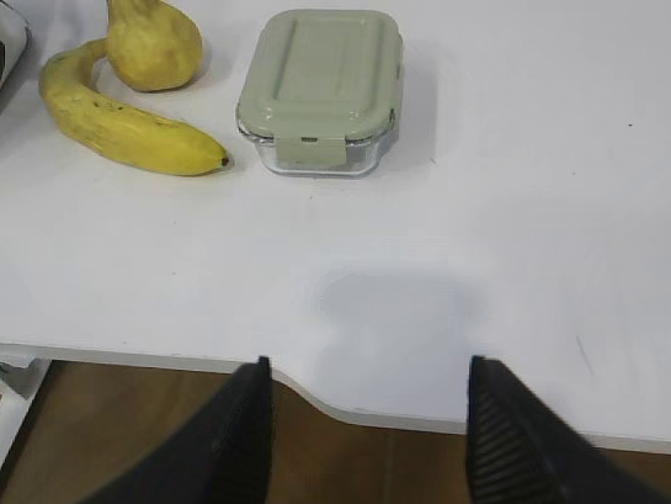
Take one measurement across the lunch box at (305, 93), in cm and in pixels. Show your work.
Real size ≈ 10.9 cm
Edge pixels: (240, 93), (401, 93)
Apparent size = 401 - 240 = 161 px
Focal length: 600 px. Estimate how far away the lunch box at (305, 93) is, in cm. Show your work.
Distance = focal length * real size / apparent size = 600 * 10.9 / 161 = 40.6 cm
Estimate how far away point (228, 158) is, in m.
0.443
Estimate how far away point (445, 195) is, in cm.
43.0
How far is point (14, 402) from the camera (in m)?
1.216
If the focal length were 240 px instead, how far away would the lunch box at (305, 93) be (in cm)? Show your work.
Distance = focal length * real size / apparent size = 240 * 10.9 / 161 = 16.2 cm
